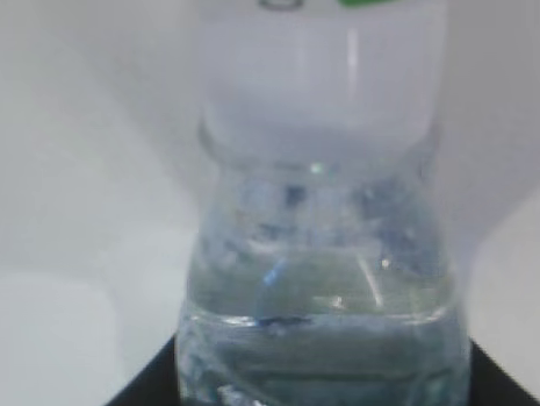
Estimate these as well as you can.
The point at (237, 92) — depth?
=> 115 millimetres
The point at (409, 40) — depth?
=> 108 millimetres
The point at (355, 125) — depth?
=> 115 millimetres
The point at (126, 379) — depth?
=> 170 millimetres
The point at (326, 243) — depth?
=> 123 millimetres
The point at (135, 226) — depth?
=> 140 millimetres
